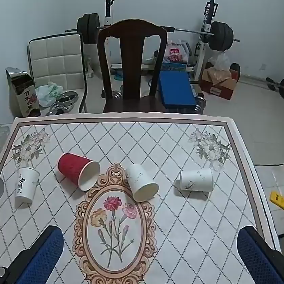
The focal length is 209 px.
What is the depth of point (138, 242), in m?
0.51
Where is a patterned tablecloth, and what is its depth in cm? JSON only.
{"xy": [186, 242], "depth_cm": 51.9}
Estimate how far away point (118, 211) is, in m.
0.56
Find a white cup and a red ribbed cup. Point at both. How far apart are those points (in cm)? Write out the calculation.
White cup: pixel (141, 182), depth ≈ 54.0 cm
Red ribbed cup: pixel (78, 171), depth ≈ 53.0 cm
Difference in the image plane ≈ 16.8 cm
Depth difference = 54.0 − 53.0 = 1.0 cm
Straight-line distance = √(difference in the image plane² + depth difference²) = √(16.8² + 1.0²) = 16.8 cm
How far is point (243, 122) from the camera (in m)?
2.00
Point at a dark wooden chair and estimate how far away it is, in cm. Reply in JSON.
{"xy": [131, 63], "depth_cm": 120.9}
